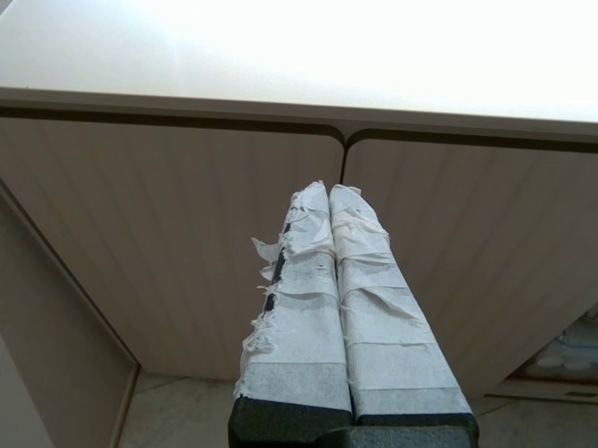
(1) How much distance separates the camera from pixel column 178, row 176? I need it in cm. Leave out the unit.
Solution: 53.7
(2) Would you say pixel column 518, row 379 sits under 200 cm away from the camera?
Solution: Yes.
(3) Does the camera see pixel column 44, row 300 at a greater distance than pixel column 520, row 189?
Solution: Yes.
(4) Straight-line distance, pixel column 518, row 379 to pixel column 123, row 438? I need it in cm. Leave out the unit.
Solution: 99.4
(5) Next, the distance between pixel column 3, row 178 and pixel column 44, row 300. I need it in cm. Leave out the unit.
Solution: 28.3
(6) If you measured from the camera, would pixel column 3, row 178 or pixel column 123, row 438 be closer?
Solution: pixel column 3, row 178
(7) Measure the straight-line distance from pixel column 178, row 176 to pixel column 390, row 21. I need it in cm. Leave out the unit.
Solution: 30.2
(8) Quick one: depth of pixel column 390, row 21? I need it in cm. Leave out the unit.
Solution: 53.0
